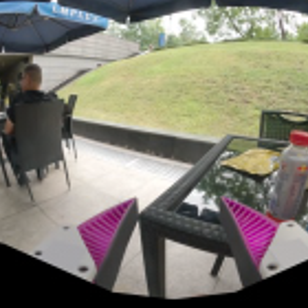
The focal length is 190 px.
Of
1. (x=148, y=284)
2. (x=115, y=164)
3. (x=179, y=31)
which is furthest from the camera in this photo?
(x=179, y=31)

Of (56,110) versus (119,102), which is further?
(119,102)

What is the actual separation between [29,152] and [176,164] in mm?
1745

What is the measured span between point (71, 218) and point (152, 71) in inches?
186.88

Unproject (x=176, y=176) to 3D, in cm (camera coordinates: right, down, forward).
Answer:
(24.7, 25.6, 209.0)

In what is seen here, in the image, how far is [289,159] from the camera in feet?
0.827

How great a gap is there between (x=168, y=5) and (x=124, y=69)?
4.368 m

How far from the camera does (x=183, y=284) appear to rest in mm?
829

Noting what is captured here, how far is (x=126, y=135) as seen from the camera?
2925mm

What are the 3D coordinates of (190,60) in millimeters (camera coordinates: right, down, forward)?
(970, -2554, 4780)

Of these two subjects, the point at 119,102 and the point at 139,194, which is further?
the point at 119,102

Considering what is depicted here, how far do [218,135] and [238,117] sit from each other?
0.519 m

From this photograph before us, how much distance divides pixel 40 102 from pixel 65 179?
3.239ft

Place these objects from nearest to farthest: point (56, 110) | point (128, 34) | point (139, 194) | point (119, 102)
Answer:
point (56, 110) → point (139, 194) → point (119, 102) → point (128, 34)

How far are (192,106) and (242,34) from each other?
300.9 centimetres

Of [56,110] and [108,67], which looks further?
[108,67]

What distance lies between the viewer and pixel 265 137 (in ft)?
3.445

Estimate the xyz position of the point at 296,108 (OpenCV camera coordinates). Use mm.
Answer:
(2504, -716, 2662)

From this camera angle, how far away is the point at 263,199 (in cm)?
39.2

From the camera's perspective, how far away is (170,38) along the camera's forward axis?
5441 mm

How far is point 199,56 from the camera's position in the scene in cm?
479.1

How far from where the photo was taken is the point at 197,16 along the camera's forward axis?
4.640 metres

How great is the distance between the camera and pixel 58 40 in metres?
2.997
